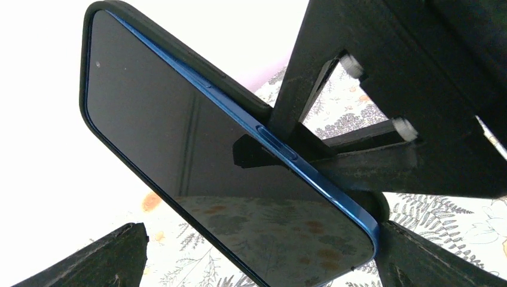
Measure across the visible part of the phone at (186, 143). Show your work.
True size: about 14.5 cm
Edge pixels: (87, 60), (342, 273)
Size in pixels = sqrt((342 - 87)^2 + (273 - 60)^2) = 332 px
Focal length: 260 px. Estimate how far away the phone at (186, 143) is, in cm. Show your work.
Distance from the camera = focal length * true size / size in pixels = 260 * 14.5 / 332 = 11.4 cm
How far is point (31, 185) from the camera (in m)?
0.310
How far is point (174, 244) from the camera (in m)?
0.316
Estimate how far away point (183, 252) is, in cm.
30.4
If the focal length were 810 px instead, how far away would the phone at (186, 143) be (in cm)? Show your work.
Distance from the camera = focal length * true size / size in pixels = 810 * 14.5 / 332 = 35.4 cm
